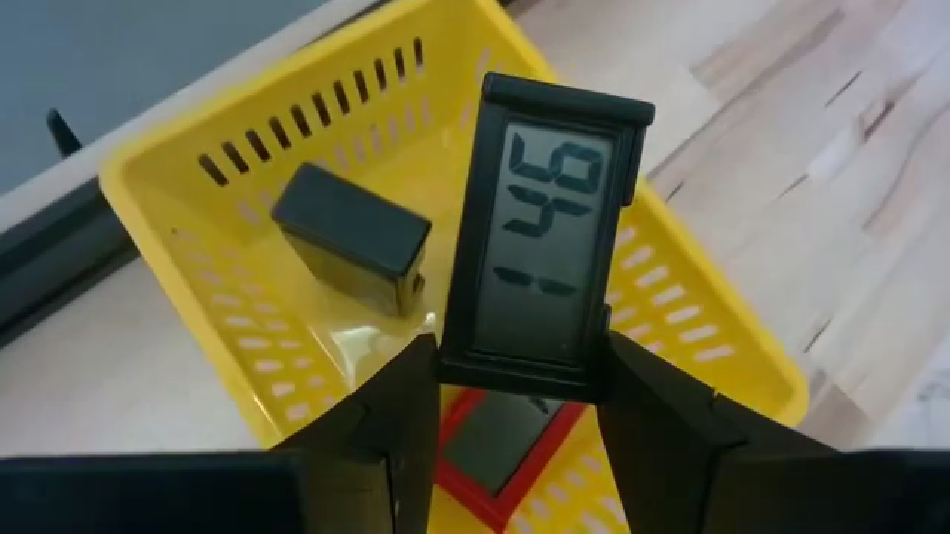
The estimated width of the black clock at (x=548, y=236) is 1.2 inches.
Lengthwise, the black clock at (x=548, y=236) comes in at around 2.4 inches.
The depth at the yellow tray at (x=195, y=193) is 5.2 inches.
